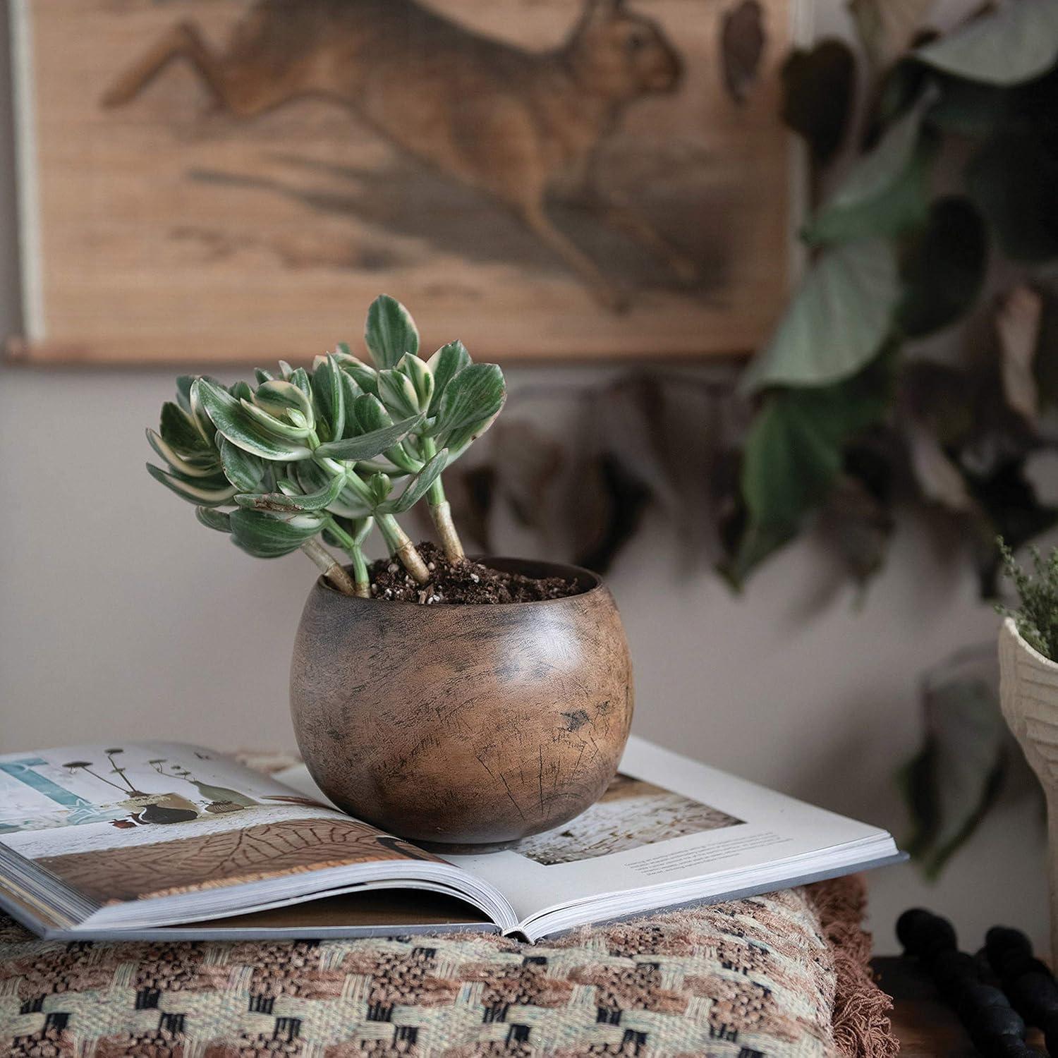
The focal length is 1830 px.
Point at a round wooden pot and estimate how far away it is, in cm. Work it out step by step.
Position in the image: (465, 707)
Opposite edges: (293, 713), (633, 700)
Apparent span = sqrt((633 - 293)^2 + (713 - 700)^2) = 340 px
True span ≈ 13.2 cm
Distance from the camera = focal length * true span / apparent span = 1830 * 13.2 / 340 = 71.0 cm
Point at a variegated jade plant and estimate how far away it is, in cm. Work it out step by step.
Position in the image: (331, 448)
Opposite edges: (156, 479), (503, 403)
Apparent span = sqrt((503 - 156)^2 + (479 - 403)^2) = 355 px
True span ≈ 13.9 cm
Distance from the camera = focal length * true span / apparent span = 1830 * 13.9 / 355 = 71.7 cm
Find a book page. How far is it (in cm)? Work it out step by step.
Position in the image: (661, 835)
Opposite edges: (448, 860), (884, 831)
Apparent span = sqrt((884 - 448)^2 + (860 - 831)^2) = 437 px
True span ≈ 18.2 cm
Distance from the camera = focal length * true span / apparent span = 1830 * 18.2 / 437 = 76.2 cm
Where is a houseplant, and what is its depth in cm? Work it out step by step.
Position in the image: (414, 613)
Opposite edges: (266, 372), (549, 824)
Apparent span = sqrt((549 - 266)^2 + (824 - 372)^2) = 533 px
True span ≈ 20.8 cm
Distance from the camera = focal length * true span / apparent span = 1830 * 20.8 / 533 = 71.4 cm
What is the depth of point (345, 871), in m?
0.656
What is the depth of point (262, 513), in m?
0.709
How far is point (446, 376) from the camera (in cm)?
72.4
